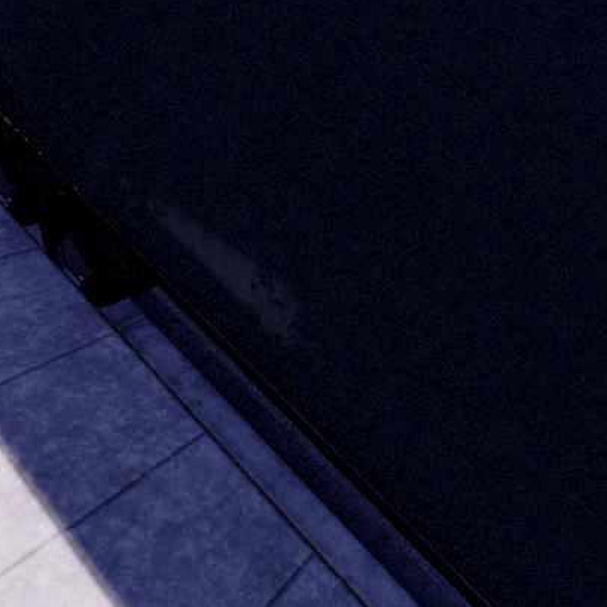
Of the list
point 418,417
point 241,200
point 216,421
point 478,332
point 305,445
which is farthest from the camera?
point 305,445

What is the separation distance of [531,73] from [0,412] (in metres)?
3.76

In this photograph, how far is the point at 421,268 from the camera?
2.13m

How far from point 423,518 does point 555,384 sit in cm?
120

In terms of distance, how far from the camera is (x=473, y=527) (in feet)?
8.09

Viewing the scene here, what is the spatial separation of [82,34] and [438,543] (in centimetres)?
375

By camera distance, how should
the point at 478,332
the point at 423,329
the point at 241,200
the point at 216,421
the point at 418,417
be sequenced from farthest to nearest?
the point at 216,421, the point at 241,200, the point at 418,417, the point at 423,329, the point at 478,332

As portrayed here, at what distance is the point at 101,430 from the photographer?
3542 mm

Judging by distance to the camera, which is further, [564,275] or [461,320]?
[461,320]

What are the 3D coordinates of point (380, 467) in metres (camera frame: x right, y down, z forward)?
(0.44, 0.96, 2.74)

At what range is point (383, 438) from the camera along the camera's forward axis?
2.65 m

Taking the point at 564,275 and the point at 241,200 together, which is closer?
the point at 564,275

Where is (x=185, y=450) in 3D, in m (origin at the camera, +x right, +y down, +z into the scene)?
(-0.94, 1.17, 3.68)

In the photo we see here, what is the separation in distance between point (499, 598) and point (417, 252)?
195 cm

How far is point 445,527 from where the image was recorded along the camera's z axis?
2.59 metres

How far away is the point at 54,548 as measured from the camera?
2.90 metres

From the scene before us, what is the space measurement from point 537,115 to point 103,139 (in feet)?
9.03

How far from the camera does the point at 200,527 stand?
331cm

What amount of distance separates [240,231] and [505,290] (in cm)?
148

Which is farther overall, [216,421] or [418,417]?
[216,421]

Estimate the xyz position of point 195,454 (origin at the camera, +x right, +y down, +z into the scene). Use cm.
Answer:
(-86, 120, 368)

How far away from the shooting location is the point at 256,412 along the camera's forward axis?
173 inches

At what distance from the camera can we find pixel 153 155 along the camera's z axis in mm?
3010
